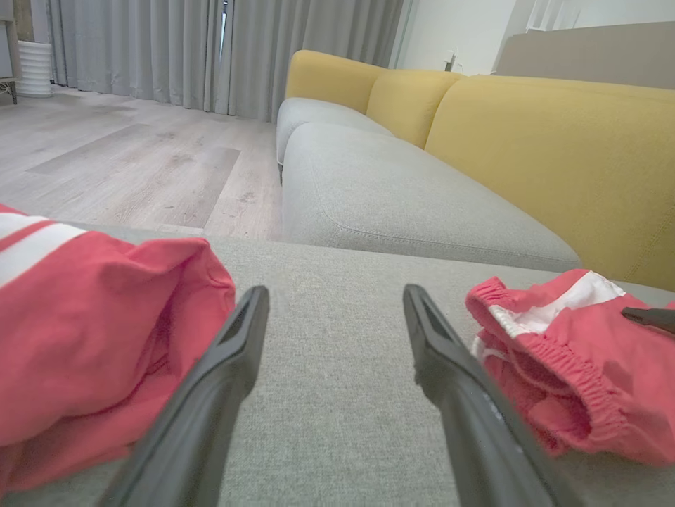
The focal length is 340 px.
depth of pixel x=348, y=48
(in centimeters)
Close to 316.8 cm.

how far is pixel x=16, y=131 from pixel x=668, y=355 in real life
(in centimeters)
About 237.9 cm apart.

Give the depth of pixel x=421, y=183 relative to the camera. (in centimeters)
Its depth is about 76.0 cm.

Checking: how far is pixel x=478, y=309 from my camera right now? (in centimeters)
Depth: 20.5 cm.

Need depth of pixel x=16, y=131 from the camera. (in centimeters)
About 162.4 cm from the camera.

